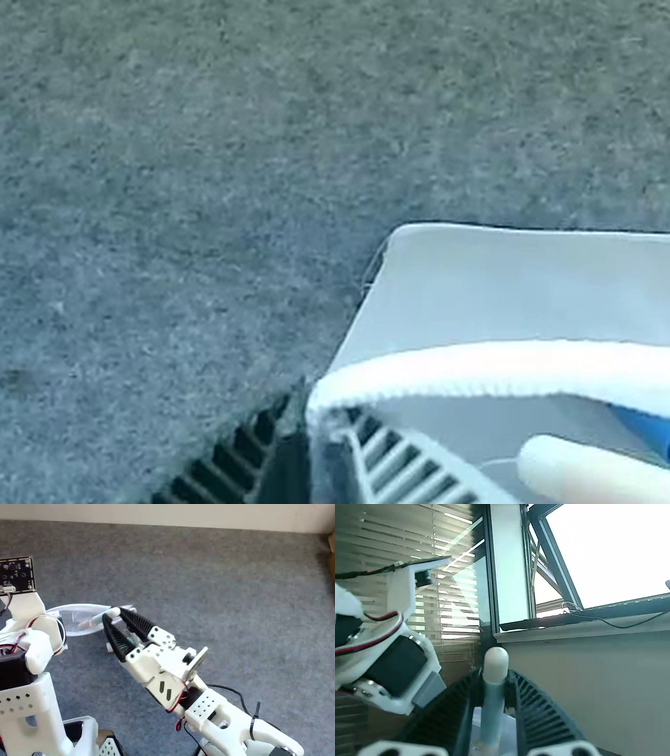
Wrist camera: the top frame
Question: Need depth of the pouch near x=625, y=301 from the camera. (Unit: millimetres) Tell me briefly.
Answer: In camera coordinates, the pouch near x=625, y=301 has a depth of 278 millimetres.

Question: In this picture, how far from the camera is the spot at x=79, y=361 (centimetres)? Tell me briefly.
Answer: The spot at x=79, y=361 has a depth from the camera of 28.3 centimetres.

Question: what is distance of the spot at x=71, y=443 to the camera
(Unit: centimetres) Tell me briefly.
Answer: In camera coordinates, the spot at x=71, y=443 has a depth of 27.5 centimetres.

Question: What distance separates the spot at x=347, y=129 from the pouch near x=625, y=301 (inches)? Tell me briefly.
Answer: The spot at x=347, y=129 and the pouch near x=625, y=301 are 4.3 inches apart.

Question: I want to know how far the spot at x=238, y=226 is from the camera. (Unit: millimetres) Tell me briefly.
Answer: In camera coordinates, the spot at x=238, y=226 has a depth of 295 millimetres.

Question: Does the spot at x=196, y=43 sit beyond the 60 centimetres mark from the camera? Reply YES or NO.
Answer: NO

